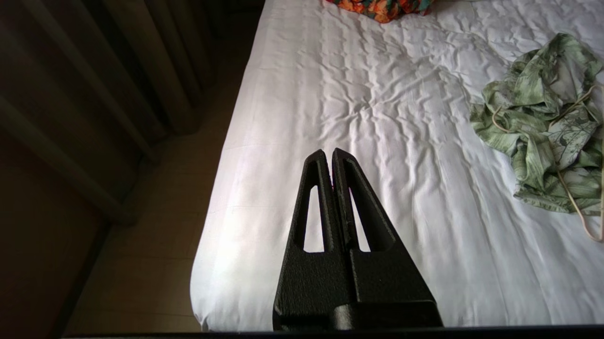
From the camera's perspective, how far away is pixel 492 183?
0.617 meters

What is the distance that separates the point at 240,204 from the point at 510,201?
0.537 meters

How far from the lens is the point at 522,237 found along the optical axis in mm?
548

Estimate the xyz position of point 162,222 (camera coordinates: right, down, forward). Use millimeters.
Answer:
(-599, 207, 1329)

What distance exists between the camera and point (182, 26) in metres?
1.477

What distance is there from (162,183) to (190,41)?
2.396 ft

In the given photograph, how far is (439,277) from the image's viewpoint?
519 millimetres

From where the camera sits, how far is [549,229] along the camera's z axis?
55.3 cm

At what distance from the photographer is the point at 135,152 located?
1451 millimetres

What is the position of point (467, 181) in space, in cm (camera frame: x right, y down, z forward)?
(34.6, 1.1, 62.3)

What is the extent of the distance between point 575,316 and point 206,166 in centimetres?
137.1

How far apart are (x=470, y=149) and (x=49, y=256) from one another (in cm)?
145.2

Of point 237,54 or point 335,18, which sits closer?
point 335,18

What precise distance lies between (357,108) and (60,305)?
1.350m

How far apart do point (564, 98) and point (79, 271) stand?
5.652ft

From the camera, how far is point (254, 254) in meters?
0.563

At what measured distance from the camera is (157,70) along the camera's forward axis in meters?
1.289

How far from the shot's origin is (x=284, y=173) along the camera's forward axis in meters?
0.662

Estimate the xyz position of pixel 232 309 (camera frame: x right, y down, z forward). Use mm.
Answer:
(-107, 213, 484)

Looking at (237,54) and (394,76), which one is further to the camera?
(237,54)

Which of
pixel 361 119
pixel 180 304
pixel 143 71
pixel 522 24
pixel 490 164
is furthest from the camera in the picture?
pixel 143 71

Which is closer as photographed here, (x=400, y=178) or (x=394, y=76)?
(x=400, y=178)

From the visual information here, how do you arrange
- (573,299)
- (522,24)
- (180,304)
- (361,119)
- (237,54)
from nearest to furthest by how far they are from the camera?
1. (573,299)
2. (361,119)
3. (522,24)
4. (180,304)
5. (237,54)
